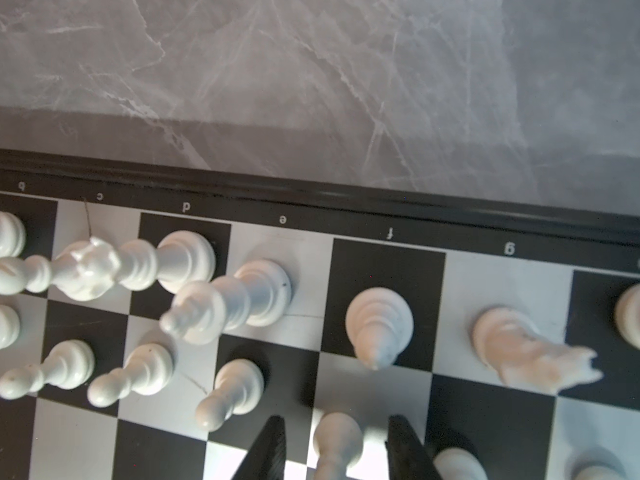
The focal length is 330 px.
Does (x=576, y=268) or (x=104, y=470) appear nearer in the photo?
(x=576, y=268)

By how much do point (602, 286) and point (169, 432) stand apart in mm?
145

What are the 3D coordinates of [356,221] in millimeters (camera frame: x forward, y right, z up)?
(104, 12, 6)

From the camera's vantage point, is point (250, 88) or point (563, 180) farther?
point (250, 88)

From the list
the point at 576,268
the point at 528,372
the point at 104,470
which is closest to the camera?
the point at 528,372

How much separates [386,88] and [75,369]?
147 millimetres

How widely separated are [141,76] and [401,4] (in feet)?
0.364

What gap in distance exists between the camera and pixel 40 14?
0.158 m

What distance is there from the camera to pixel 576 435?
0.090 metres

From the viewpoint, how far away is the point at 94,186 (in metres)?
0.125

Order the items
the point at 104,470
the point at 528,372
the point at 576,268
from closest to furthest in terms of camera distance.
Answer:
the point at 528,372 → the point at 576,268 → the point at 104,470

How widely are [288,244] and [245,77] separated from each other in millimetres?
72

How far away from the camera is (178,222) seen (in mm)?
117

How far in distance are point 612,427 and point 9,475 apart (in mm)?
211

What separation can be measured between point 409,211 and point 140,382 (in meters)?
0.099

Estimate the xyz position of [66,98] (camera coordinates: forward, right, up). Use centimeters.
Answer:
(15.4, -11.3, 5.9)

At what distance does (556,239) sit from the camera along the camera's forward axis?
3.61 inches

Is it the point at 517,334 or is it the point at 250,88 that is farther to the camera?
the point at 250,88

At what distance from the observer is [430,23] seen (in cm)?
12.1

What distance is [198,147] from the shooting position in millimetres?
140

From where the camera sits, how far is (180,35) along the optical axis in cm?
14.3

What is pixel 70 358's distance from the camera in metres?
0.118

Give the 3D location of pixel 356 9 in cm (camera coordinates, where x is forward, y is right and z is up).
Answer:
(12.7, 1.5, 8.3)
